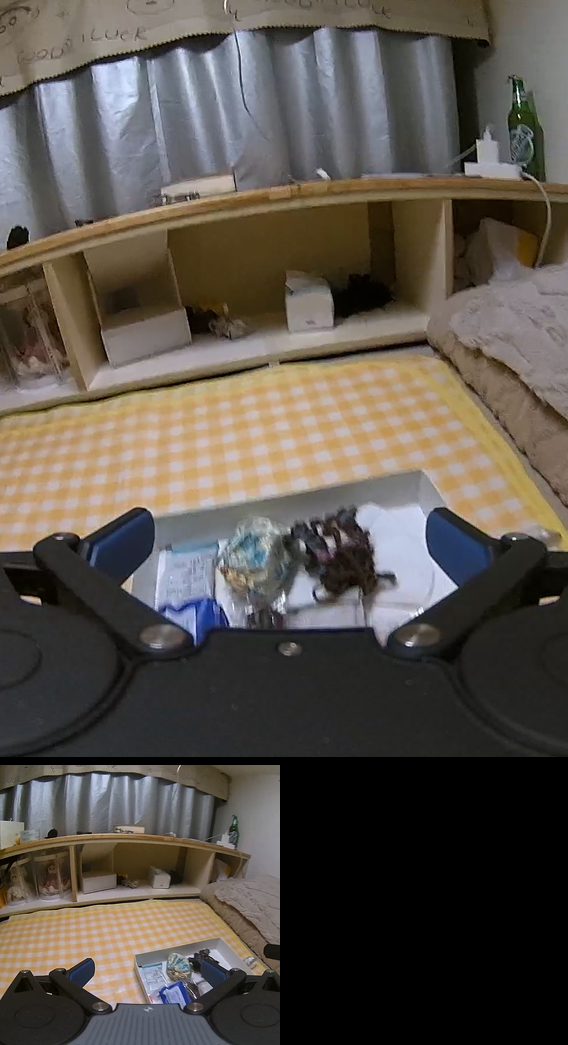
With the yellow-and-white checked bed cover at x=83, y=935 set to zero depth, the spot at x=90, y=873 sits at 26.2 centimeters.
The camera sees the folded beige blanket at x=266, y=906 at a depth of 50.6 centimeters.
Of the white label at x=173, y=994 and the spot at x=121, y=845, the more remote from the camera is the spot at x=121, y=845.
The spot at x=256, y=908 is at a depth of 53.5 centimeters.
The range from the camera to the spot at x=55, y=987 is 7.9 centimeters.
Seen from the camera, the spot at x=77, y=800 lies at a depth of 71.4 centimeters.
